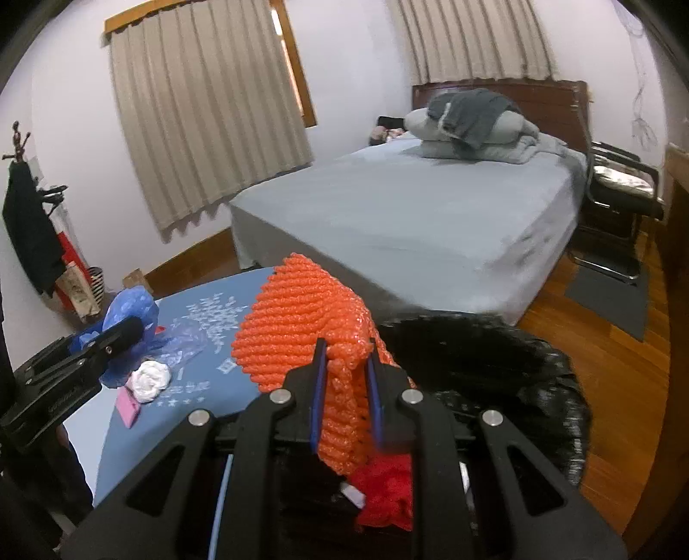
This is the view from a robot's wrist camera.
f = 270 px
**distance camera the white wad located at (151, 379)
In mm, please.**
~307 millimetres

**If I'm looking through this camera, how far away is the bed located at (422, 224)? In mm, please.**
~644 millimetres

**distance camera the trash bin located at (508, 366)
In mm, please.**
~253 millimetres

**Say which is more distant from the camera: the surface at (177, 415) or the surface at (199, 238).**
The surface at (199, 238)

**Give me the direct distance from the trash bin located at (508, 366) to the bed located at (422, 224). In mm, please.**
~462 millimetres

